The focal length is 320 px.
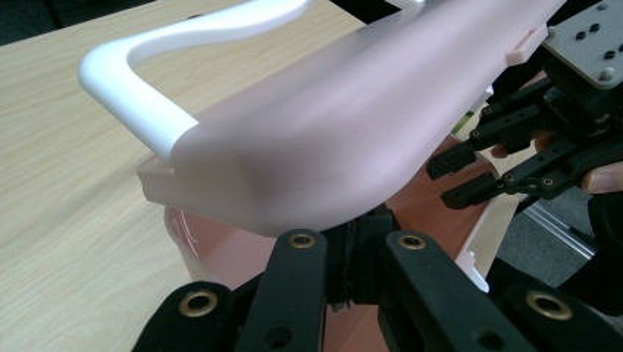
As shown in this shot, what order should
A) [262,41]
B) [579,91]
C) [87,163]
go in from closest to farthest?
[579,91]
[87,163]
[262,41]

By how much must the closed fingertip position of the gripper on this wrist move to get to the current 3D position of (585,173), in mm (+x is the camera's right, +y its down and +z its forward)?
(167, -9, 90)

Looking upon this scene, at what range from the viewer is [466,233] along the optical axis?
22.7cm

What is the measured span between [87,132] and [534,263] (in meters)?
1.428

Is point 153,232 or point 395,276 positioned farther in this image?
point 153,232

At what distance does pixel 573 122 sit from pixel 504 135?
4.2cm

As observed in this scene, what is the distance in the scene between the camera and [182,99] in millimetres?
398

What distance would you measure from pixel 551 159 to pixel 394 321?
20.3cm

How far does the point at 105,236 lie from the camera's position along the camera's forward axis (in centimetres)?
28.8

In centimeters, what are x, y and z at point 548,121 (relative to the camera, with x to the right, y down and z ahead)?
(16.9, -3.9, 22.6)

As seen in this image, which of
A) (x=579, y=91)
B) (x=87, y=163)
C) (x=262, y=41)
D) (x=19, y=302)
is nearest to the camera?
(x=579, y=91)

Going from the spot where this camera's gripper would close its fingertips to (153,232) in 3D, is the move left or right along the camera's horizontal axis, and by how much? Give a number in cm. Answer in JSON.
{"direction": "left", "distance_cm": 15.8}

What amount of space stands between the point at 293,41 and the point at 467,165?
35.8 centimetres

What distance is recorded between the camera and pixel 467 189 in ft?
0.769

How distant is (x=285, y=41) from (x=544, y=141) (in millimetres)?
393

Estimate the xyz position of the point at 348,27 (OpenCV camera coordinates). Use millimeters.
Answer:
(67, -267, 569)

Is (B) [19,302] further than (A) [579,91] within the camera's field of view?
Yes

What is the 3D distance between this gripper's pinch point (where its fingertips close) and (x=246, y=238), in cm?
22.2

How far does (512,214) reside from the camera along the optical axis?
0.410 metres

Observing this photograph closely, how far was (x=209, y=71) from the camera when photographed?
1.426ft

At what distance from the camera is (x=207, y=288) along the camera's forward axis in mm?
61

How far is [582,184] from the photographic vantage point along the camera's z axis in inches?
8.20

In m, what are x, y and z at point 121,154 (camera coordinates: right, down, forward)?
(-0.202, -0.023, 0.336)

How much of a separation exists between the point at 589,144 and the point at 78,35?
558mm

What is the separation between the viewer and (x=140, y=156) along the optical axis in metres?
0.339

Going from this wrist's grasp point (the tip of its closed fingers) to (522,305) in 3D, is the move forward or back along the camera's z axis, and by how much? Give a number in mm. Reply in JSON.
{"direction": "back", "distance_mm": 58}
